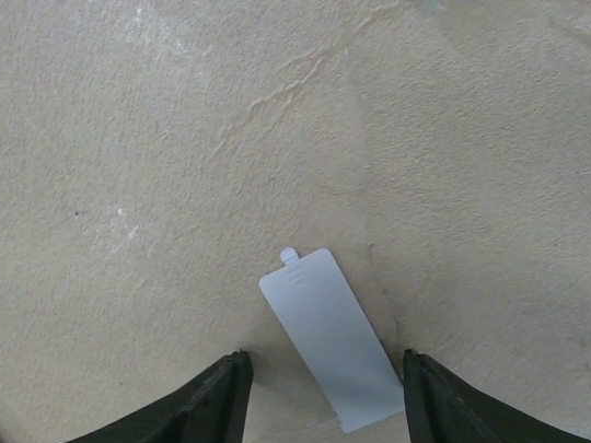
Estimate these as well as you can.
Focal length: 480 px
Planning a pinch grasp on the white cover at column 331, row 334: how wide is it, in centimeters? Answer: 2.5 centimeters
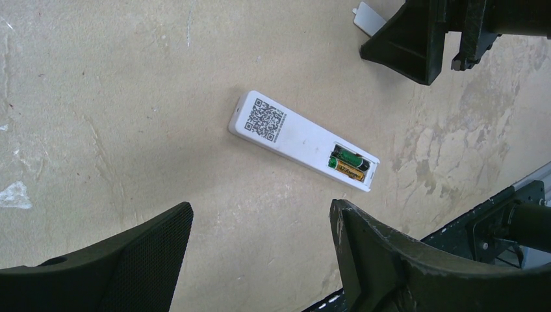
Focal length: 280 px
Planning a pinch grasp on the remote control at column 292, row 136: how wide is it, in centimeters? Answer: 3.6 centimeters
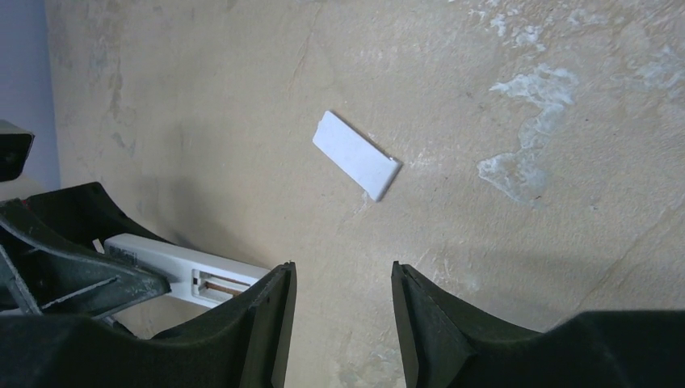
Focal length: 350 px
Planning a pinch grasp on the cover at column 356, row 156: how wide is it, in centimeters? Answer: 2.4 centimeters
